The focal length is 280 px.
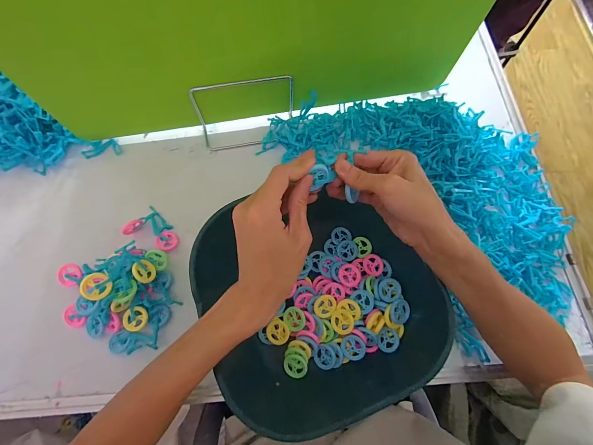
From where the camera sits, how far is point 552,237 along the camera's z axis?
0.41 m

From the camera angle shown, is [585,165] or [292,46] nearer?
[292,46]

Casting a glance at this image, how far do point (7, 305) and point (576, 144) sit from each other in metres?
1.60

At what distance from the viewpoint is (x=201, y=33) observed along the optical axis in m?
0.42

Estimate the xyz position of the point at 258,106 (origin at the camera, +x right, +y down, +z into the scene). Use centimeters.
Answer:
(-6.5, -19.8, 48.5)

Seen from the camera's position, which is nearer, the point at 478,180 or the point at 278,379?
the point at 278,379

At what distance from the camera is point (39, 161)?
43.0 cm

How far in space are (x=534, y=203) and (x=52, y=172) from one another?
2.412ft

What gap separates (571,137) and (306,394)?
1.34 meters

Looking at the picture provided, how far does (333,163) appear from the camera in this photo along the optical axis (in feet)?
0.89

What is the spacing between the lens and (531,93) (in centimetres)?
113.6

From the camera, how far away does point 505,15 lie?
73.1 centimetres

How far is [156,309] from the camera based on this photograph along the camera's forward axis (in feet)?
1.21

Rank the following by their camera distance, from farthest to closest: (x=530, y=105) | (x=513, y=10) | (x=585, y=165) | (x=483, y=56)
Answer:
1. (x=530, y=105)
2. (x=585, y=165)
3. (x=513, y=10)
4. (x=483, y=56)

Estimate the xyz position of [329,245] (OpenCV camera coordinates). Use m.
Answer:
(0.047, 0.033, 0.404)

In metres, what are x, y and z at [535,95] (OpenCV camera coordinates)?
(0.954, -0.505, 1.131)

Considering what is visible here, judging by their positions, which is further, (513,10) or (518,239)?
(513,10)

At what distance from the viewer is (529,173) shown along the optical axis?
1.485ft

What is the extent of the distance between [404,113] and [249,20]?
27.9 cm

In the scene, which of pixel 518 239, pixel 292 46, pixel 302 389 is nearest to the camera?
pixel 302 389

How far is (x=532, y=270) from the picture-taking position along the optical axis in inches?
15.61

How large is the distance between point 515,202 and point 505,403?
1.375 ft

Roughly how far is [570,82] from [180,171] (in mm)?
1534
